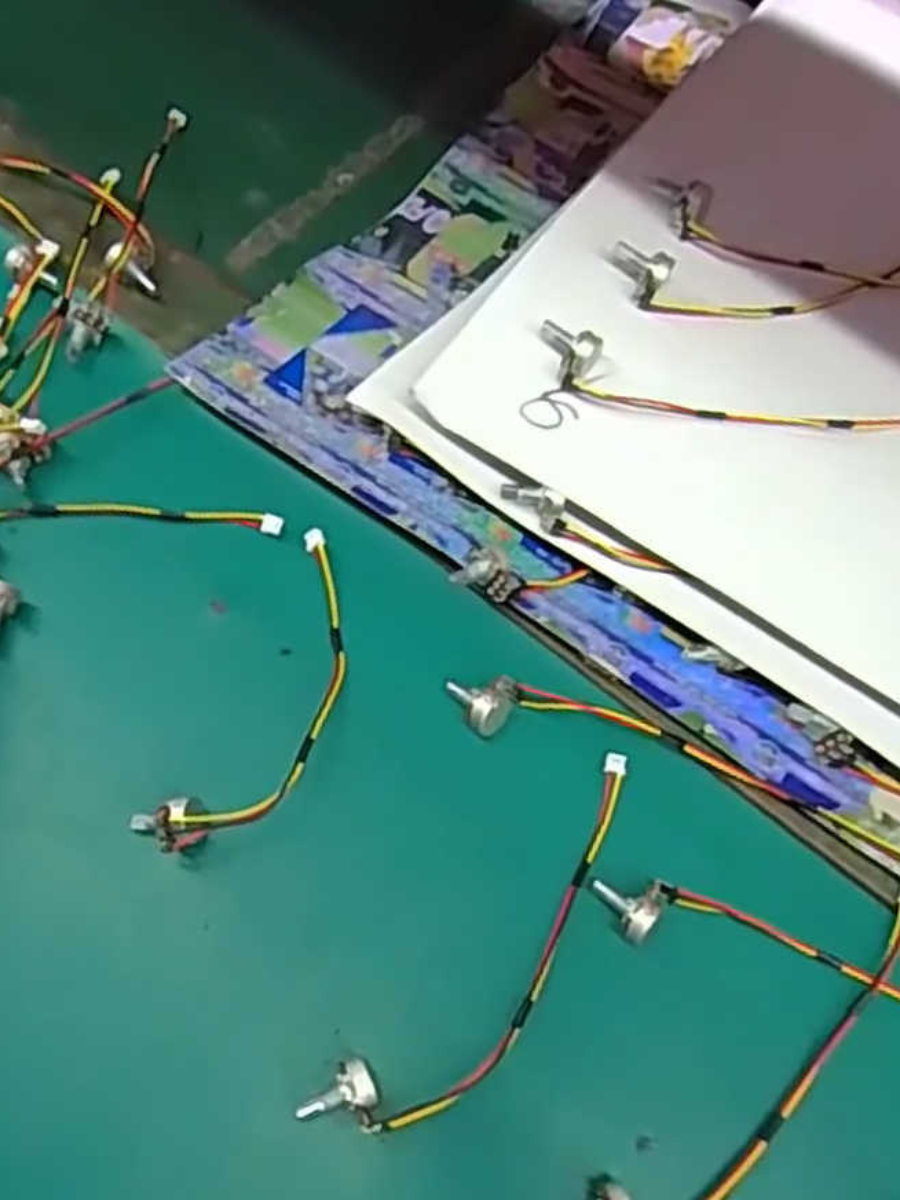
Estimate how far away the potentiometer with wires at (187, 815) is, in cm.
38.6
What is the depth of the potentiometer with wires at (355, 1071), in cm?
35.3
